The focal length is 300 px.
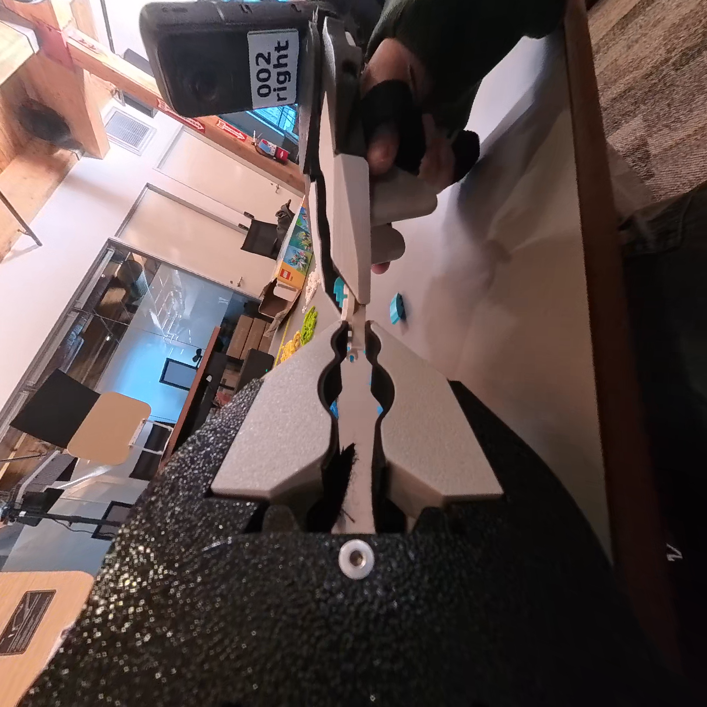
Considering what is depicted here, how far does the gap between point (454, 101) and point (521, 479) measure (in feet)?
0.713

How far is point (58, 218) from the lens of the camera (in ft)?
11.142

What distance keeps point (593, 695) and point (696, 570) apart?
0.089m

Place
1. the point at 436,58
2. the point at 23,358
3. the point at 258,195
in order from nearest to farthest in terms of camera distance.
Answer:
the point at 436,58 → the point at 23,358 → the point at 258,195

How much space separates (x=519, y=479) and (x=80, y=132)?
17.422 ft

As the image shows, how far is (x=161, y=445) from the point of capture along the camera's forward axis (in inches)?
67.04

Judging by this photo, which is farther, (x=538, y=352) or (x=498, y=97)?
(x=498, y=97)

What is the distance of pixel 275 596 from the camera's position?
45 mm

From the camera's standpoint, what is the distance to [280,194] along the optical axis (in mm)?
4961

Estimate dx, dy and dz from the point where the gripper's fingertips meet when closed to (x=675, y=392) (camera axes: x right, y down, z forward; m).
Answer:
(0.178, 0.037, 0.012)

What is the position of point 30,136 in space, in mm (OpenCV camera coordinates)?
(-3622, -2430, 3321)

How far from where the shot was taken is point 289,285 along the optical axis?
0.653 metres

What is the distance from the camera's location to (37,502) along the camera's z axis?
127.8 centimetres

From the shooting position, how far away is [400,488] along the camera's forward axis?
6.9 cm

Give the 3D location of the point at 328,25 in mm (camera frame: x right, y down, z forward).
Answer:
(-12, -152, 137)

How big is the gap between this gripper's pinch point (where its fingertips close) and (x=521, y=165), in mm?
129

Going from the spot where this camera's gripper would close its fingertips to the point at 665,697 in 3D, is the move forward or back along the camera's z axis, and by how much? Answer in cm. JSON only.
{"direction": "back", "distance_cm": 11.2}

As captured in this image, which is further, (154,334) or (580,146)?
(154,334)

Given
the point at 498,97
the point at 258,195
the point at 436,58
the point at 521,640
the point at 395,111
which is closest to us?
the point at 521,640

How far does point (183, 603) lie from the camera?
45 mm

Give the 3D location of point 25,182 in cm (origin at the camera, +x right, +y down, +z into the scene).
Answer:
(-357.7, -187.2, 323.9)

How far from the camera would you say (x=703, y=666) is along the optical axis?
7.2cm

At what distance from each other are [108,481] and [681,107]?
15.084 ft

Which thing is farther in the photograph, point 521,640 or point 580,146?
point 580,146

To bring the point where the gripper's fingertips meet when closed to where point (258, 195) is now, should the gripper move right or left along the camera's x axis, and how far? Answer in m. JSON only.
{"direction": "left", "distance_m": 1.514}

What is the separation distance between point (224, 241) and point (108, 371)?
2.252 meters

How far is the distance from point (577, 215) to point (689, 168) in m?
0.981
